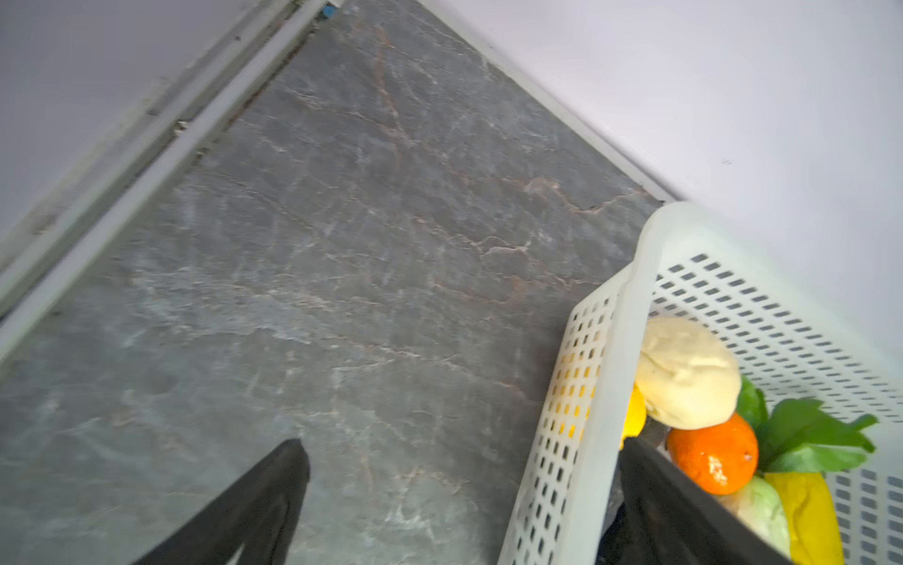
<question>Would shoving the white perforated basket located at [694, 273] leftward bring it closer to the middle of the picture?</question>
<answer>yes</answer>
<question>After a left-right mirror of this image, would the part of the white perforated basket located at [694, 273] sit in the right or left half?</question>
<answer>left</answer>
